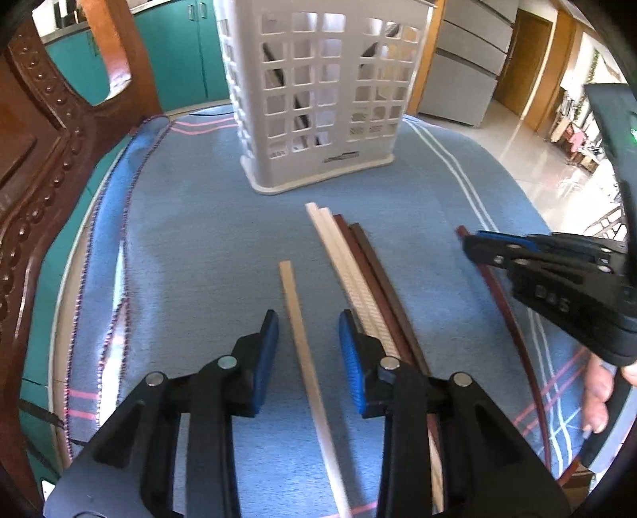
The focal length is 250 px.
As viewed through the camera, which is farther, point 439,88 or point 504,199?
point 439,88

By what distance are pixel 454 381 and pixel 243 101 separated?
16.7cm

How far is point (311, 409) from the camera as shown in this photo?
0.331 ft

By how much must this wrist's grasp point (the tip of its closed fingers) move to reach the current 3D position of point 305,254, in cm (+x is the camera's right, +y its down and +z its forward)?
(-0.1, -3.7, 1.9)

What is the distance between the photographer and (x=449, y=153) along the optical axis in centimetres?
21.2

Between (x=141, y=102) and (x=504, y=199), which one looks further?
(x=504, y=199)

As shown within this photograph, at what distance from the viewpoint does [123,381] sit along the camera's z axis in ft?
0.305

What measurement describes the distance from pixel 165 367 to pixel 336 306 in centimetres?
10.0

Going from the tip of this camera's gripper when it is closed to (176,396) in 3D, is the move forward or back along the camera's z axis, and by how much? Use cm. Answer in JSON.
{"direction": "back", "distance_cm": 6.6}

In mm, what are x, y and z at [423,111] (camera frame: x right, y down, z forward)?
(743, -931, 1241)

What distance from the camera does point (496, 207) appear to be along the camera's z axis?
17.6 centimetres

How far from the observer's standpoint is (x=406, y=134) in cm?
22.8

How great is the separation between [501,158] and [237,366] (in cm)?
188.8

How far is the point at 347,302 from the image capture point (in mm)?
133

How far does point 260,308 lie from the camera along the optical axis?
0.422 feet

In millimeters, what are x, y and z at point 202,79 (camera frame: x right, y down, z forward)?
(-590, -993, 1009)

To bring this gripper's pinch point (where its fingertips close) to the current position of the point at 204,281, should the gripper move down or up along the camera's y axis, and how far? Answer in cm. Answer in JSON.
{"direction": "up", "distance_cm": 2.1}

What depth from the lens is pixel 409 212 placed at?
0.561 feet

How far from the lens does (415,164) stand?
7.97 inches

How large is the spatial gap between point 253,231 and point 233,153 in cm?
9.4

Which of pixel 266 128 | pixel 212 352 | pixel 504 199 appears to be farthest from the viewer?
pixel 504 199

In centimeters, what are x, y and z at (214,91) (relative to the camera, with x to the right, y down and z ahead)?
(-53.7, -95.4, 110.1)

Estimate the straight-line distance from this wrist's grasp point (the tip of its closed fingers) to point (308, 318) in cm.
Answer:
0.4

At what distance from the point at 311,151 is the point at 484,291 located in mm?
158

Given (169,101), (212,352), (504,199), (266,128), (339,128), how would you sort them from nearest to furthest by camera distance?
(212,352) < (266,128) < (339,128) < (504,199) < (169,101)

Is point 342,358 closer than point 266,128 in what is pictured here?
Yes

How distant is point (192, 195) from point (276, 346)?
131mm
